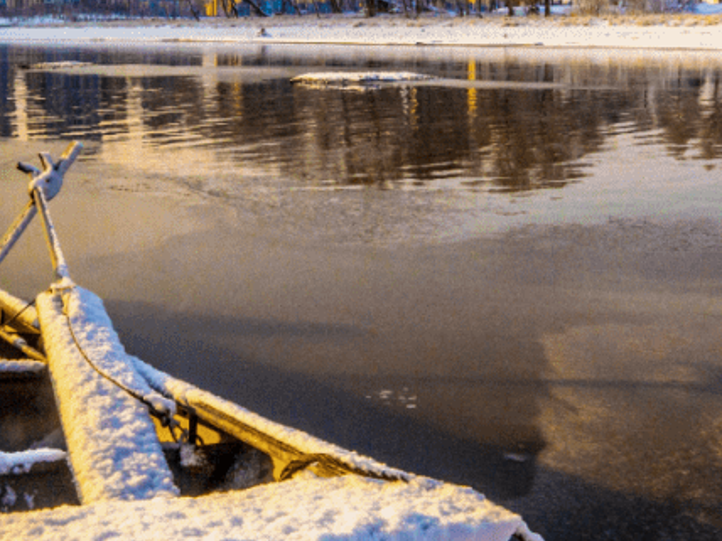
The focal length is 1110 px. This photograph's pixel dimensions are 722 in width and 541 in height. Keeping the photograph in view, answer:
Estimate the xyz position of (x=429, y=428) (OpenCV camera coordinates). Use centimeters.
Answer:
(31, 72, 500)

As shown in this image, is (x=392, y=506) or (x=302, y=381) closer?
(x=392, y=506)

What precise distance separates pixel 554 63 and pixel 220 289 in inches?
1411

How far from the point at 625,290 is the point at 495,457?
125 inches

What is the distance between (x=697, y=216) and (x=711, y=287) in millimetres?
2805

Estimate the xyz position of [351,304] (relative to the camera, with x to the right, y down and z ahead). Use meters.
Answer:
(-0.06, 0.22, 7.17)

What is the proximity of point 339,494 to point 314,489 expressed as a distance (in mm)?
82

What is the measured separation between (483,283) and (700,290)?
146cm

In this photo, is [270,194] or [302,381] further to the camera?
[270,194]

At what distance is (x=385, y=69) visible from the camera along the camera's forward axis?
124 feet

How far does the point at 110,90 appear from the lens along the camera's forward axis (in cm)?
2779

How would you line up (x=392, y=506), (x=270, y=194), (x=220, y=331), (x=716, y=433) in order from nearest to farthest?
1. (x=392, y=506)
2. (x=716, y=433)
3. (x=220, y=331)
4. (x=270, y=194)

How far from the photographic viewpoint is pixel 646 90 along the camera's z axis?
2740 cm

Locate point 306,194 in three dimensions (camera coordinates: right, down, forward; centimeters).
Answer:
(-57, -78, 1144)

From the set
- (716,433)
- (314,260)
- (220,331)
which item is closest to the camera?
(716,433)

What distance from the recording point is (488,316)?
690 centimetres

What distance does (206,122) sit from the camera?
19168 mm

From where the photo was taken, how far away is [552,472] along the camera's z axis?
14.9 feet

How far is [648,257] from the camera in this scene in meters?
8.56

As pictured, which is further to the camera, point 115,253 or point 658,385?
point 115,253

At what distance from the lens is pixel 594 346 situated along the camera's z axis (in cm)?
628

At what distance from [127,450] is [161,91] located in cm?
2482

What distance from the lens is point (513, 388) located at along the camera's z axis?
18.3ft
